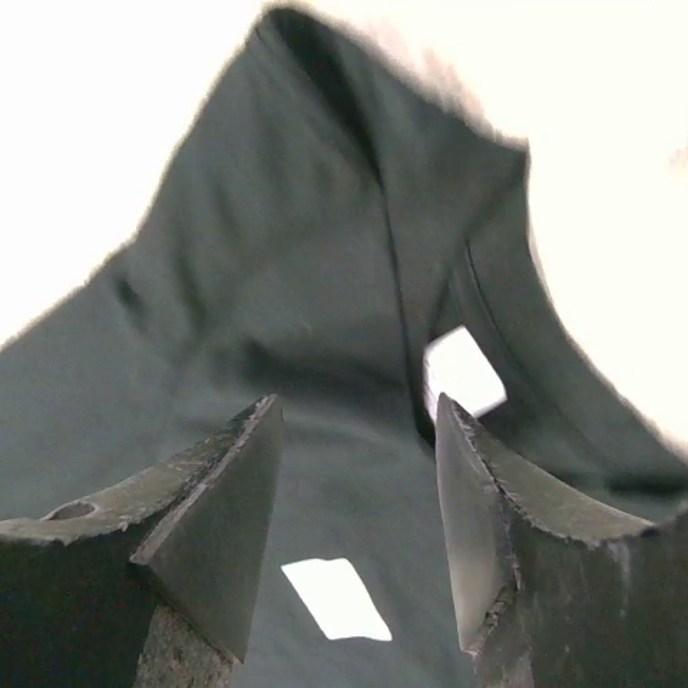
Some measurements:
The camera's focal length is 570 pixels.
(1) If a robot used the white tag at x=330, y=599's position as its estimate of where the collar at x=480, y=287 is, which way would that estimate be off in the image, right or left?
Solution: Left.
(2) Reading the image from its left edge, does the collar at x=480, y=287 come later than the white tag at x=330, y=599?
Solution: Yes.
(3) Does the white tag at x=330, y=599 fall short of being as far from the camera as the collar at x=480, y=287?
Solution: No.
